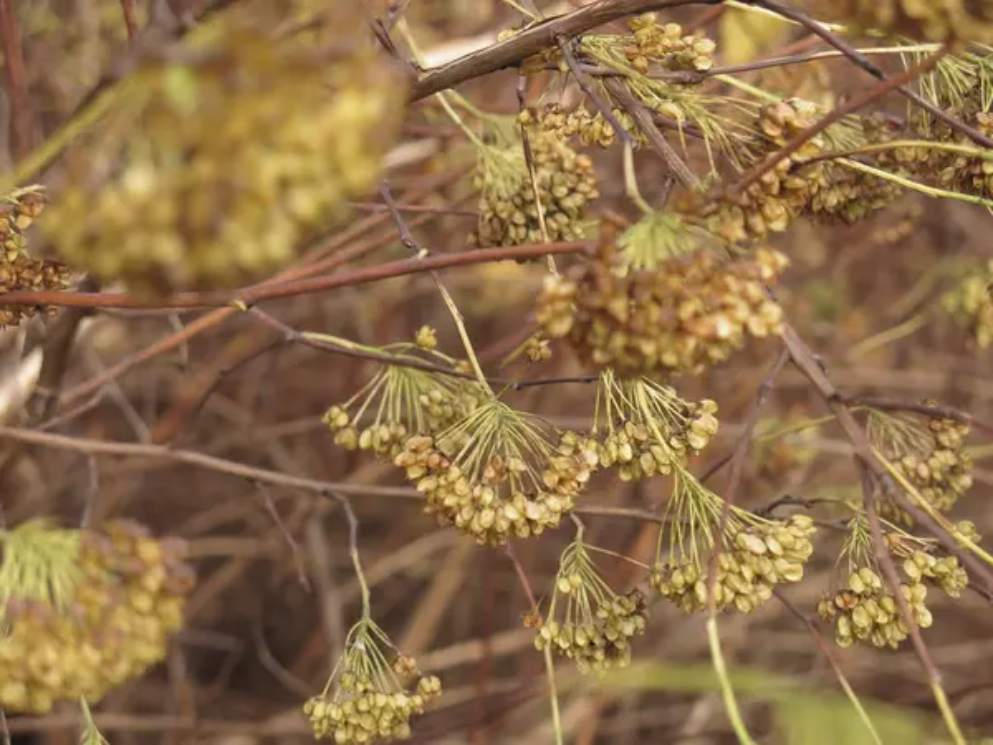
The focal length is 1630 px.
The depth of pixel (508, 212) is 36 centimeters.
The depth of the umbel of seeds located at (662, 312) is 26 centimeters.
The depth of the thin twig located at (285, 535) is 41 centimeters.
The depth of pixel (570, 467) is 31 centimeters.
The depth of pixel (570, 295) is 27 centimeters.
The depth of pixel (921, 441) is 37 centimeters.
